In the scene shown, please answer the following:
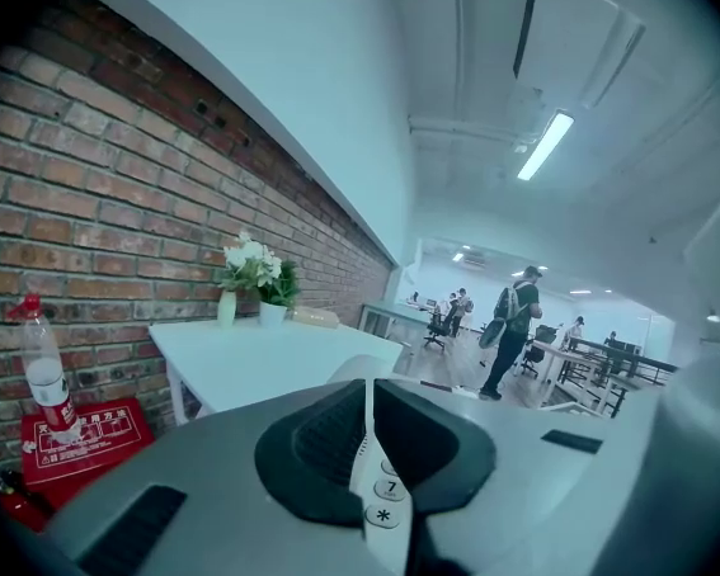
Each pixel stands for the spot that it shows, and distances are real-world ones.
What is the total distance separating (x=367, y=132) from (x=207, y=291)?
1191 mm

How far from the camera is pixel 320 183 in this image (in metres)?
0.88

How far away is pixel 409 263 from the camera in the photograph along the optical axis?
10.544 feet

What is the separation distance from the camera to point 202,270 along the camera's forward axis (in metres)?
0.52

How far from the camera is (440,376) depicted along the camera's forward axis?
7.735ft

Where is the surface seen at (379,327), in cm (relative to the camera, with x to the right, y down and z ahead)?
(32.9, 69.8, 327.0)

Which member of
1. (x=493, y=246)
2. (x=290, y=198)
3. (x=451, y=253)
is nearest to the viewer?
(x=290, y=198)

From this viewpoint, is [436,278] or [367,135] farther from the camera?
[436,278]

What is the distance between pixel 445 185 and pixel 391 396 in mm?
3695

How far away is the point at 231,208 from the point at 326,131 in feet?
1.65

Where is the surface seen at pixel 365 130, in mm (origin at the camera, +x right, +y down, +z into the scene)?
(23, -944, 946)

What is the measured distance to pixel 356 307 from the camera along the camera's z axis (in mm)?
2046

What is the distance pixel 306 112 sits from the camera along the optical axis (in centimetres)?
53.5

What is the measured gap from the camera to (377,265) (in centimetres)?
244.1

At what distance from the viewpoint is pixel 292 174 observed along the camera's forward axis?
762mm

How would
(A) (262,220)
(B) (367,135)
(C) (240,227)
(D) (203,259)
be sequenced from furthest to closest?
(B) (367,135), (A) (262,220), (C) (240,227), (D) (203,259)

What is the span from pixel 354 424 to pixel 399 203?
7.543 feet

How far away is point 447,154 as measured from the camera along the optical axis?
224.4 centimetres

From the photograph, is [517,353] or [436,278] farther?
[436,278]

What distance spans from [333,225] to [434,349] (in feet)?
10.66

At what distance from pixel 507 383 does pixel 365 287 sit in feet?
8.98

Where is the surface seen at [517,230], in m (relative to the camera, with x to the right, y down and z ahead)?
(2.638, -0.972, 2.576)

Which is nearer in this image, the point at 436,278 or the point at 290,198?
the point at 290,198
